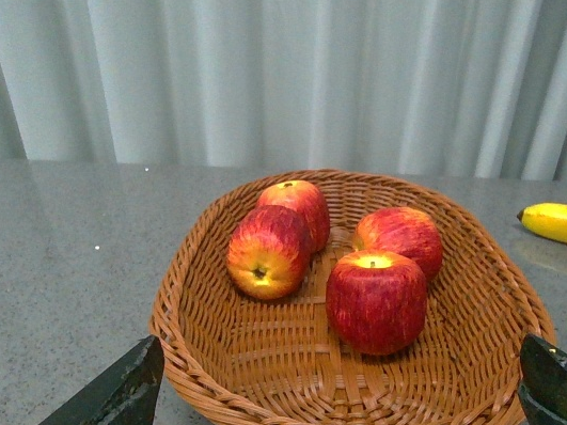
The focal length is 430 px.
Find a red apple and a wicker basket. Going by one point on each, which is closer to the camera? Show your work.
Red apple: pixel (405, 231), depth ~ 32.2 cm
Wicker basket: pixel (345, 420), depth ~ 24.5 cm
Compare the depths: 24.5 < 32.2
Answer: wicker basket
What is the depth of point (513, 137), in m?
0.649
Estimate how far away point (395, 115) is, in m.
0.642
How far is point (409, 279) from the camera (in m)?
0.267
